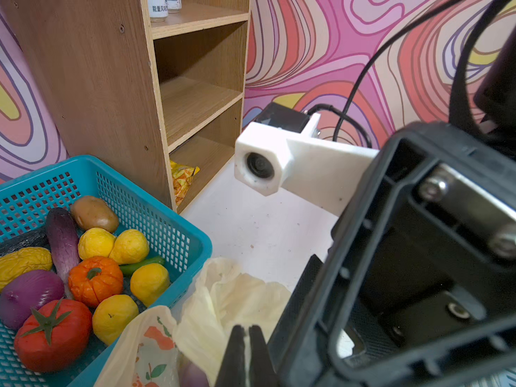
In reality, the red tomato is 76 millimetres wide.
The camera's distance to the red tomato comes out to 270 millimetres.
